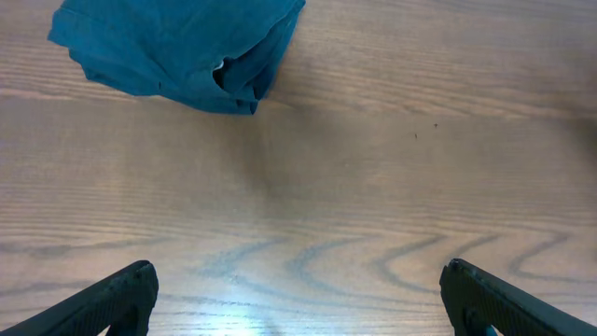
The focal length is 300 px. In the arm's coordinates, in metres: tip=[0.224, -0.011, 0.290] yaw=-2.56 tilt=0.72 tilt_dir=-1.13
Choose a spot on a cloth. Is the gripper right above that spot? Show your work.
Cloth: at (189, 50)
Spot straight below the gripper: (269, 254)
Offset right in the picture ≈ -0.103 m
Offset up in the picture ≈ 0.231 m
Picture right, in the arm's axes = (cos(yaw), sin(yaw)) = (cos(-2.56), sin(-2.56)) = (-0.836, -0.549)
Picture up, in the arm's axes = (-sin(yaw), cos(yaw)) = (0.549, -0.836)
Move = offset right × picture right + offset up × picture up = -0.103 × (-0.836, -0.549) + 0.231 × (0.549, -0.836) = (0.213, -0.137) m
Goal = tip + move = (0.224, -0.011) + (0.213, -0.137) = (0.437, -0.148) m
Distance to move = √(0.213² + (-0.137)²) = 0.253 m
Lined up (within 0.02 m)? 0.253 ≥ 0.02, so no
